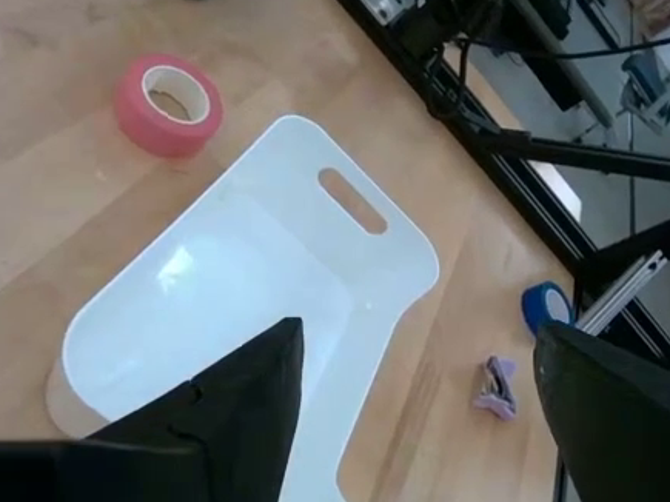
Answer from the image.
How far left or right, up or down, and forward or back must the fingertips move to reach the red tape roll? In cm, please.
13.1 centimetres left, 1.6 centimetres up and 21.0 centimetres forward
